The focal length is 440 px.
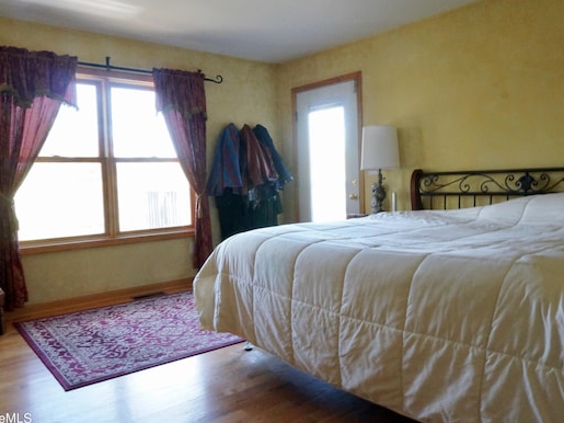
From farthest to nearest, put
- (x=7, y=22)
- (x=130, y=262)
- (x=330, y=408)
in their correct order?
(x=130, y=262) → (x=7, y=22) → (x=330, y=408)

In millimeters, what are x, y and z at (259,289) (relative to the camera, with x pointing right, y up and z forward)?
(-113, -389, 2192)

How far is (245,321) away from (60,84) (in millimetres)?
2583

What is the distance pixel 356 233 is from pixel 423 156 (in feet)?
5.59

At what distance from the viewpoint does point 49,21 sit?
3559 millimetres

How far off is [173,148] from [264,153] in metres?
0.92

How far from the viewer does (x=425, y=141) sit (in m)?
3.61

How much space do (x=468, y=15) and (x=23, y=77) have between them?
11.2ft

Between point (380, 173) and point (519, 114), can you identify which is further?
point (380, 173)

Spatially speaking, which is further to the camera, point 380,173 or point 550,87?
point 380,173

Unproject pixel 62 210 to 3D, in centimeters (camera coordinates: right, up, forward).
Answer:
(-185, 1, 380)

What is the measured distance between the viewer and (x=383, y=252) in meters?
1.70

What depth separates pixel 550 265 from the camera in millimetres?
1287

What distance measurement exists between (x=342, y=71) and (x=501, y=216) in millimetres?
2220

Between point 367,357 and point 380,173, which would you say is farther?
point 380,173

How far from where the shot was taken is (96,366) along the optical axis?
2506 mm

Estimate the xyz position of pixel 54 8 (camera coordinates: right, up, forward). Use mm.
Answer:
(-1667, 1490, 3286)

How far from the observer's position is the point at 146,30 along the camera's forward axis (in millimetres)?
3802

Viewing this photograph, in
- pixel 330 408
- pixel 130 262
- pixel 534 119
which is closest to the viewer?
pixel 330 408

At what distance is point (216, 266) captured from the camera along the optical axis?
254cm

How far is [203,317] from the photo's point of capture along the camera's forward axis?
2.56 meters

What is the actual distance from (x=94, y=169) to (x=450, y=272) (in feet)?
11.1

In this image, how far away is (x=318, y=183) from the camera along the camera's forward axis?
15.2ft
